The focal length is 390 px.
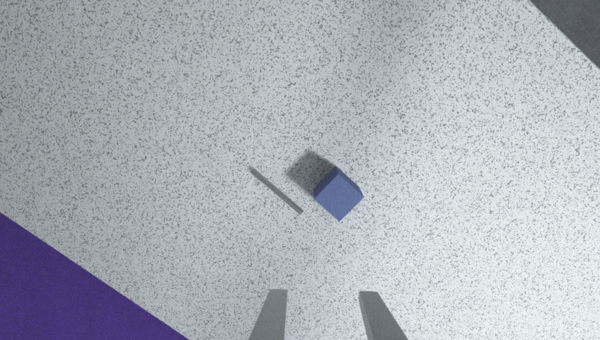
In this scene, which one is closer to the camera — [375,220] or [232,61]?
[232,61]

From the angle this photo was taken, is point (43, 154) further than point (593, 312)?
No

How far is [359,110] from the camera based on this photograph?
44.9 centimetres

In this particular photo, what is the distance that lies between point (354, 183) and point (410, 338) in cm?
23.3

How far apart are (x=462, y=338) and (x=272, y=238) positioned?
29.2cm

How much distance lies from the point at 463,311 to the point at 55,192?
0.541 m

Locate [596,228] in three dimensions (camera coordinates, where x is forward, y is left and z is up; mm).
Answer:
(480, -367, -72)

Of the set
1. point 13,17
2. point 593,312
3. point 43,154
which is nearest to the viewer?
point 13,17

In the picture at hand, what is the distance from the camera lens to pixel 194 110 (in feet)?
1.481

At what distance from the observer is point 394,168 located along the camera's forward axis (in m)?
0.465

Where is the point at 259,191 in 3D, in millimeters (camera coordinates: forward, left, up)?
(474, 50, -26)

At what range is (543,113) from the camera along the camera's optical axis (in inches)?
17.57

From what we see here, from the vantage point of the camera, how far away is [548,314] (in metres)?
0.510

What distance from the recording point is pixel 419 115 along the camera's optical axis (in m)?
0.449

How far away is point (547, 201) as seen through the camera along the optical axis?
1.549 ft

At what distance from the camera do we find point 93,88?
17.60 inches

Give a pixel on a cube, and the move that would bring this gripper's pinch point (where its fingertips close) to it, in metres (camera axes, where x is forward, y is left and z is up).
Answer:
[337, 193], offset (0.285, -0.033, 0.021)

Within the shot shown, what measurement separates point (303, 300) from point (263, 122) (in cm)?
23.9
